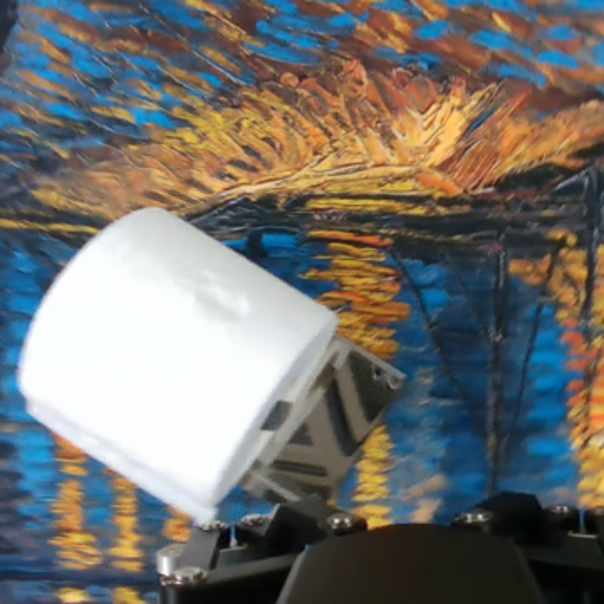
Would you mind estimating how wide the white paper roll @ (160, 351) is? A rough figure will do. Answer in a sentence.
I'd say 11 cm.
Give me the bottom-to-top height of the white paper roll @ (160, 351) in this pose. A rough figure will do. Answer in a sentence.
I'd say 12 cm.
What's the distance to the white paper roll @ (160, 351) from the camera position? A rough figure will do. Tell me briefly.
Looks like 34 cm.
